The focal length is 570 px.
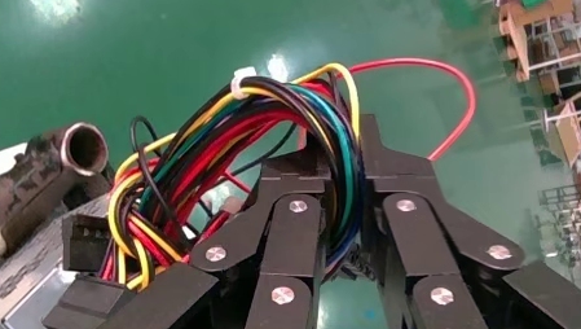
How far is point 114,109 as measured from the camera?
1479 mm

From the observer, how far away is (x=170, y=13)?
1699 millimetres

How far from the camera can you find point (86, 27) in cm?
143.7

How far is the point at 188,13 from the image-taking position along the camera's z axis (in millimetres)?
1765

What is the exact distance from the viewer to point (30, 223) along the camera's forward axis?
0.281 metres

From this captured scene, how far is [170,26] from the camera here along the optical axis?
1690mm

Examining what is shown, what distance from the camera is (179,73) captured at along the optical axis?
5.546ft
